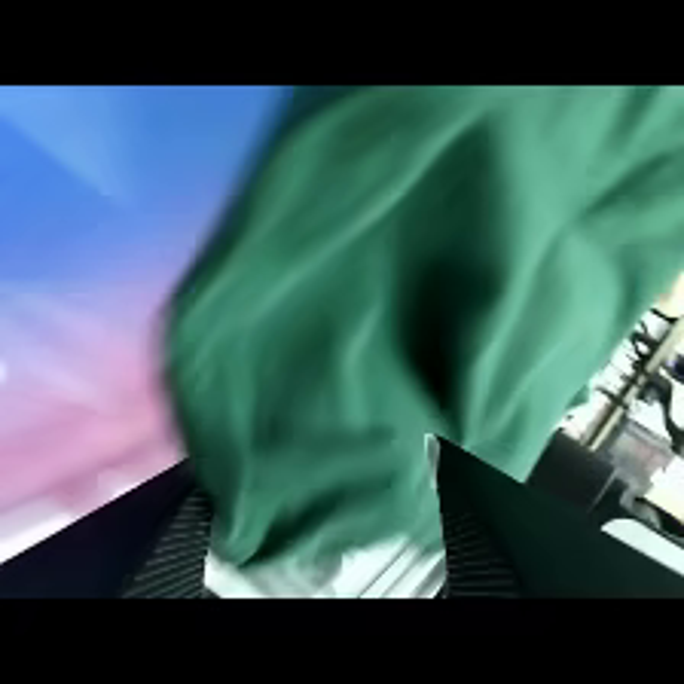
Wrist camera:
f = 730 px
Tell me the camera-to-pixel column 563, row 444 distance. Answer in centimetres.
About 72.7 centimetres.
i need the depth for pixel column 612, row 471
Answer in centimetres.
About 70.5 centimetres.
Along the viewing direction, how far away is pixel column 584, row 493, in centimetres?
About 70.0 centimetres.
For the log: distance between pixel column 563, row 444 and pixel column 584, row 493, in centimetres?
About 5.2 centimetres.
